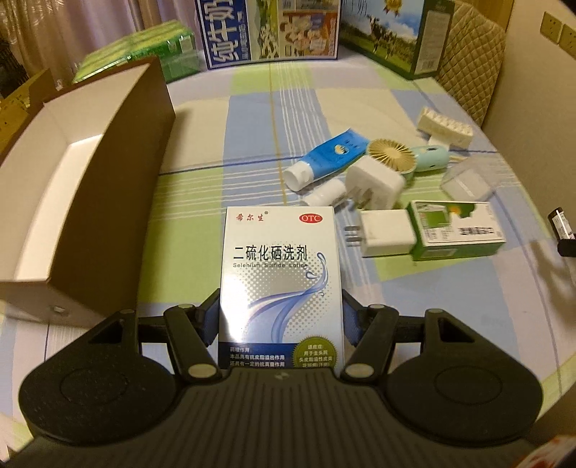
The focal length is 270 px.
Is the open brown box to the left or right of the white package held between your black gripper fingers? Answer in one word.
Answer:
Left
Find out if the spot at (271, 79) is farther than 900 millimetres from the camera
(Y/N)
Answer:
N.
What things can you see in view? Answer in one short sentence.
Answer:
I can see an open brown box, a white package in a black gripper, a blue and white tube, a green and white box, and other small items on a table.
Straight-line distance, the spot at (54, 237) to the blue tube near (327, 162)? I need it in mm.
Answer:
378
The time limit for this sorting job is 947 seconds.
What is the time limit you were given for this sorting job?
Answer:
947 seconds
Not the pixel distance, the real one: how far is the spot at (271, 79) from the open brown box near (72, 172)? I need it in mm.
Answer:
387
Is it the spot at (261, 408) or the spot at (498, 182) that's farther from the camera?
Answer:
spot at (498, 182)
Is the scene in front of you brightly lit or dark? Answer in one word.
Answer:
Bright
